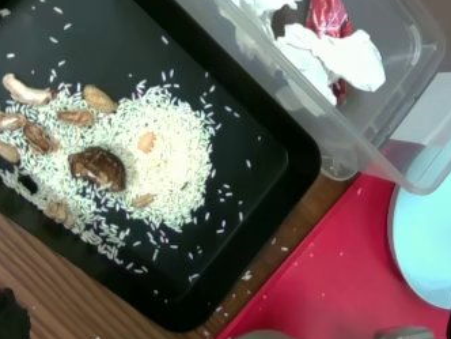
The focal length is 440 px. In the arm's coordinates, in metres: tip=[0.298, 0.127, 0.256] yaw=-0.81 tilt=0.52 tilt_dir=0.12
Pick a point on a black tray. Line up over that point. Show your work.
Black tray: pixel (133, 37)
Going straight down, the gripper lands at: (126, 183)
Offset right in the image ~ 0.005 m
Offset up in the image ~ 0.113 m
Image right, in the arm's axes = (cos(yaw), sin(yaw)) = (cos(-0.81), sin(-0.81)) = (0.689, -0.724)
Image up, in the arm's axes = (-sin(yaw), cos(yaw)) = (0.724, 0.689)
Move = offset right * image right + offset up * image up = 0.005 * (0.689, -0.724) + 0.113 * (0.724, 0.689) = (0.085, 0.074) m
Target = tip + move = (0.298, 0.127) + (0.085, 0.074) = (0.383, 0.201) m
Length of the move = sqrt(0.085**2 + 0.074**2) = 0.113 m
Lined up before moving (within 0.02 m)? 0.113 >= 0.02, so no
